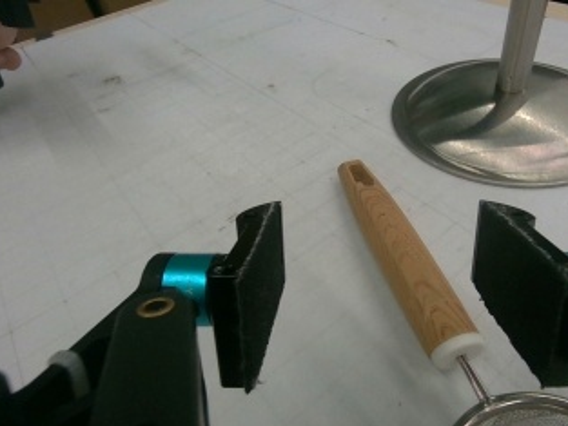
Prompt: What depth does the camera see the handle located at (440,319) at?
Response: 143mm, roughly.

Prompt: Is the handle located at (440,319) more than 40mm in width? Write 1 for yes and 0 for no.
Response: 0

